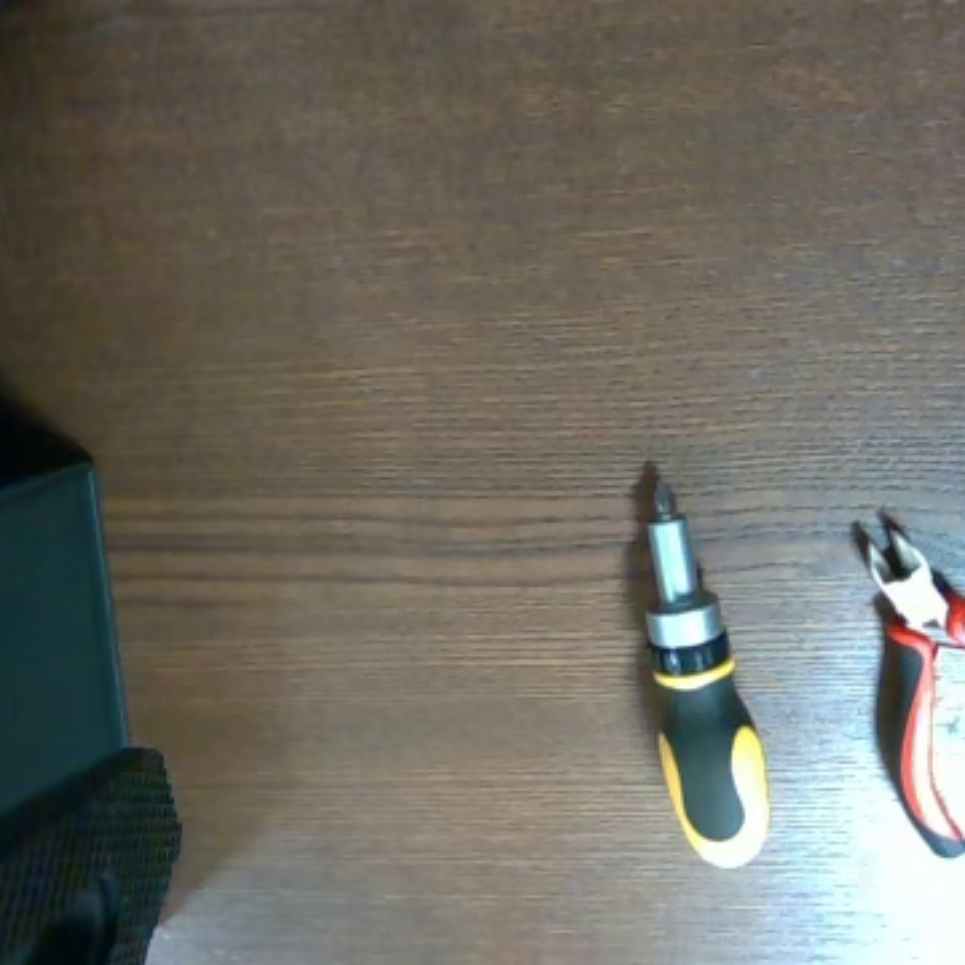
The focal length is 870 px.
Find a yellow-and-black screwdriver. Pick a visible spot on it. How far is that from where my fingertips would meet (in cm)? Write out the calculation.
Where the fingertips would meet: at (590, 799), depth ≈ 9.5 cm
Yellow-and-black screwdriver: at (711, 746), depth ≈ 25.3 cm
Ahead = object depth - fingertip depth = 25.3 - 9.5 = 15.8 cm
Right of the fingertips ≈ 3.5 cm
Down from the fingertips ≈ 4.3 cm
Distance = √(ahead² + right² + down²) = √(15.8² + 3.5² + 4.3²) = 16.7 cm
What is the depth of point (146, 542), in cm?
27.5
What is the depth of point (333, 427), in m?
0.263
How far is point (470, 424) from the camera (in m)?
0.260
